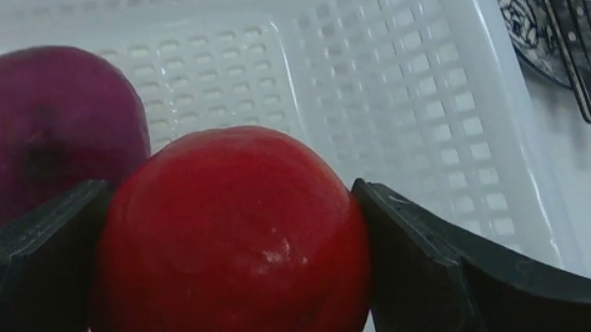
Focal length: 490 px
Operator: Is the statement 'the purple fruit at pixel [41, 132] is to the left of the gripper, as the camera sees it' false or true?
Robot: true
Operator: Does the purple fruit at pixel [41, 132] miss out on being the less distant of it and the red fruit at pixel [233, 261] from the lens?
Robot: yes
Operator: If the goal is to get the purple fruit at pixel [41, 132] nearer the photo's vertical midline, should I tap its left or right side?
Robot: left
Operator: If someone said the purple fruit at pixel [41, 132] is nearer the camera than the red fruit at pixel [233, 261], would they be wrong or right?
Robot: wrong
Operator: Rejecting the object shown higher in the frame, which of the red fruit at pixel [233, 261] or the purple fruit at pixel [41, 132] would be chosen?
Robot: the red fruit
